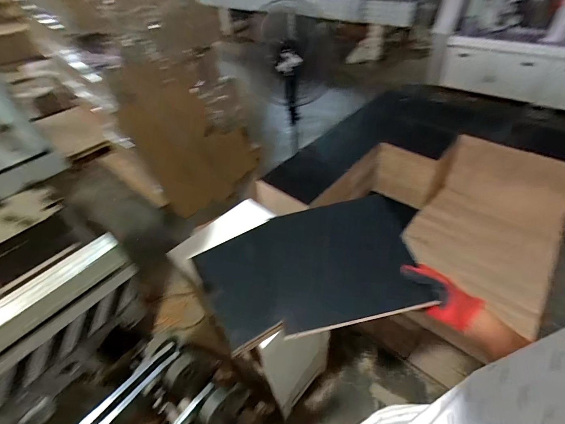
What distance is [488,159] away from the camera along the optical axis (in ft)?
4.438

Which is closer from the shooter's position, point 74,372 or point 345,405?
point 74,372

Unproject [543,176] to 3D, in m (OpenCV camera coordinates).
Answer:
(1.301, -0.175, 1.351)

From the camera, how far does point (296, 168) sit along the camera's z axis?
1.452 m

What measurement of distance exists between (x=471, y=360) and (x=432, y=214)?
66.0 cm

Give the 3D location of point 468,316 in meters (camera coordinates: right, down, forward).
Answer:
(0.317, 0.176, 0.458)

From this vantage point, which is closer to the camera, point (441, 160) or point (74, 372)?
point (74, 372)

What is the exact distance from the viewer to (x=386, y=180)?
136.9 centimetres

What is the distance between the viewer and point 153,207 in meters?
2.426

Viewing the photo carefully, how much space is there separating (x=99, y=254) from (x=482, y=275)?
4.903ft

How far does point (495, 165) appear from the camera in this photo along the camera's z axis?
4.479 feet

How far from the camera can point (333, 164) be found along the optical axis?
58.65 inches

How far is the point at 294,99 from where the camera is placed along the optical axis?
160.1 centimetres

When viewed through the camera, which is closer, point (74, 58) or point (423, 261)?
point (423, 261)

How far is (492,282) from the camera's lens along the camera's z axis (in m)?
1.252

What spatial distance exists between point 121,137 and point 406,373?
89.25 inches

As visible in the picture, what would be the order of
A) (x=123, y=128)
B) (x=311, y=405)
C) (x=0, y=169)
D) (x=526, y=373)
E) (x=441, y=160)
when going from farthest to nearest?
(x=123, y=128) → (x=441, y=160) → (x=311, y=405) → (x=0, y=169) → (x=526, y=373)

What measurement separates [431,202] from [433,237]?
17.6 cm

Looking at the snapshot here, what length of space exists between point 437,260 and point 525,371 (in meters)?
1.235

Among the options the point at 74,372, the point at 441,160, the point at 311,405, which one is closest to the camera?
the point at 74,372

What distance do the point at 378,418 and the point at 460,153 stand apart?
1.310m

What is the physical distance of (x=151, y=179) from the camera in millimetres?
2193

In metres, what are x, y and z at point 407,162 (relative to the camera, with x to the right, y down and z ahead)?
(0.598, -0.235, 1.328)
